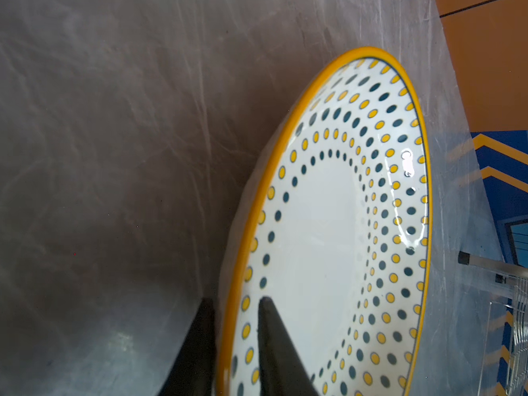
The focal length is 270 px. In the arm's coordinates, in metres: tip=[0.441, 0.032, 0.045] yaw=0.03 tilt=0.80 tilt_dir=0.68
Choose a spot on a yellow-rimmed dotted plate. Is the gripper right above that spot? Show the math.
Yellow-rimmed dotted plate: at (333, 252)
Going straight down, the gripper lands at: (202, 284)
Gap right in the image ~ 0.090 m
Gap up in the image ~ -0.004 m
Image right, in the arm's axes = (cos(yaw), sin(yaw)) = (cos(0.03), sin(0.03)) = (1.000, 0.030)
Image up, in the arm's axes = (-sin(yaw), cos(yaw)) = (-0.030, 1.000)
Move = gap right * image right + gap up * image up = 0.090 * (1.000, 0.030) + (-0.004) * (-0.030, 1.000) = (0.090, -0.001) m
Target = tip + move = (0.441, 0.032) + (0.090, -0.001) = (0.531, 0.031) m
Length of the move = sqrt(0.090**2 + (-0.001)**2) = 0.090 m
Lined up (within 0.02 m)? 0.090 >= 0.02, so no
